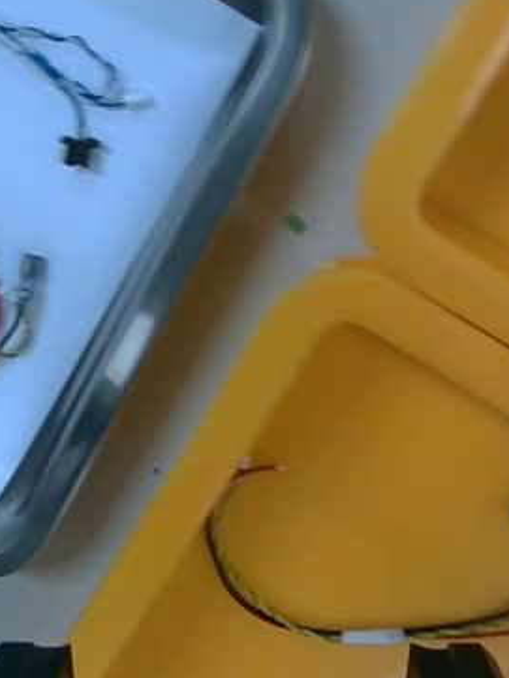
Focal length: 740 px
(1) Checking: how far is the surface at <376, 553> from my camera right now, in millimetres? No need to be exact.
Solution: 286
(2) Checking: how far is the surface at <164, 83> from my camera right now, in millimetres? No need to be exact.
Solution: 251
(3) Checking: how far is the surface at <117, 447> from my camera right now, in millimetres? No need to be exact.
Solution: 294
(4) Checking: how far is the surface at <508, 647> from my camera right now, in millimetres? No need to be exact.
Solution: 287
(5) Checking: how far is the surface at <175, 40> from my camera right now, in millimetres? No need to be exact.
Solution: 247
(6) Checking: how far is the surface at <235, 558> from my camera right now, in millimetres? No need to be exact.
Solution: 295
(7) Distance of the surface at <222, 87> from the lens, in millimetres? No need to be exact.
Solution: 248
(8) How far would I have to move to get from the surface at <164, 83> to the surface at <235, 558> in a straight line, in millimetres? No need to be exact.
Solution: 181
